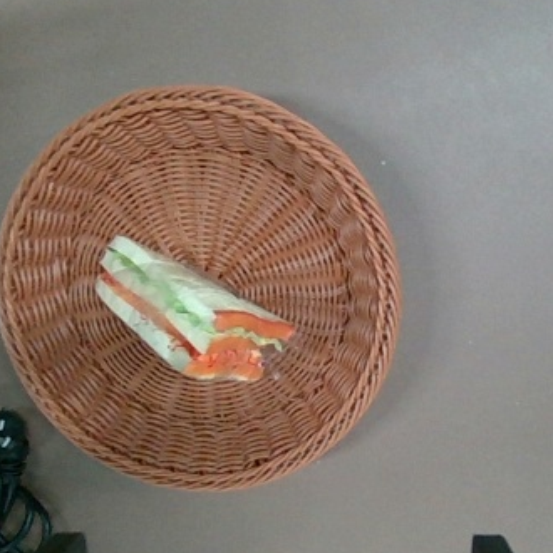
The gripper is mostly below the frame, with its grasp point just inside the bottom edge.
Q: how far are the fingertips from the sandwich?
roughly 25.6 cm
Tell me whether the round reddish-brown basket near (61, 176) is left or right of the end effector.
left
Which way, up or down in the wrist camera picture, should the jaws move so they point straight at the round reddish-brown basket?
up
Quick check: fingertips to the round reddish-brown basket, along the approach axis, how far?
roughly 31.8 cm
